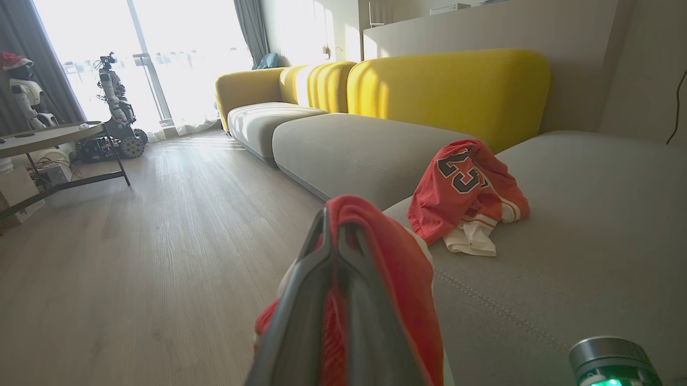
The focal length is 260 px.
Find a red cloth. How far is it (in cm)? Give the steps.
Pixel: (466, 189)
Opposite edges: (450, 143), (470, 221)
Size in pixels = √((470 − 450)² + (221 − 143)²) = 81 px
Actual size ≈ 14.8 cm
Distance = focal length × actual size / size in pixels = 260 × 14.8 / 81 = 47.5 cm
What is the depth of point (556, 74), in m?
1.071
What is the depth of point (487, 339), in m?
0.382
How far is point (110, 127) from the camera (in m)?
2.511
